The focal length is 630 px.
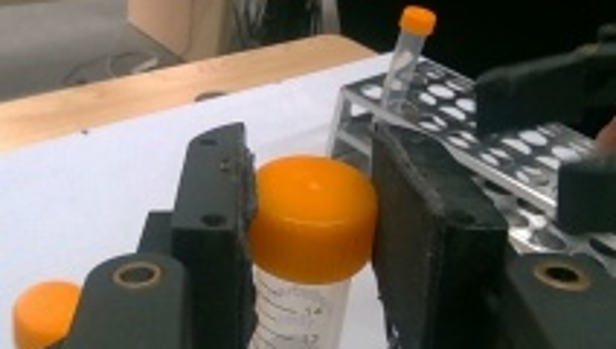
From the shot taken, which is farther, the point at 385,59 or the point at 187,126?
the point at 385,59

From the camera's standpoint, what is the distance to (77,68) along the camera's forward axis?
203.1cm

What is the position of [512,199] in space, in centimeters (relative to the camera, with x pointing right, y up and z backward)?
(12.3, -1.5, -39.8)

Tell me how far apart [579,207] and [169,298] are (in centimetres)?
13.7

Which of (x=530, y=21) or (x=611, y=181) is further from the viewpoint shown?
(x=530, y=21)

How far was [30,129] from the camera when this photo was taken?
0.479m

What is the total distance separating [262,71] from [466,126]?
291 mm

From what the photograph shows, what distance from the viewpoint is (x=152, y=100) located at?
0.555 meters

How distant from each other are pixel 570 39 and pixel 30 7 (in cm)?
203.7

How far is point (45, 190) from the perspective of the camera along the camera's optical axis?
39.1 cm

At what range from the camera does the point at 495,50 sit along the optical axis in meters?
1.293

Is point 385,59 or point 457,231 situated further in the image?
point 385,59

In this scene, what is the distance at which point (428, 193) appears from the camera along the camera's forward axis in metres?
0.080

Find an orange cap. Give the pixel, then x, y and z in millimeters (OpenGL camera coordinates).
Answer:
[315, 222], at (1, -7, -90)

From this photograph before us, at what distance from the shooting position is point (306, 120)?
53.3cm

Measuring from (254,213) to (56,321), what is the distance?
0.095m

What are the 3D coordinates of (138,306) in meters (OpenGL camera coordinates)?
(-0.018, -0.014, -0.064)

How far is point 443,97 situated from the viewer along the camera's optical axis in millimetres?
445
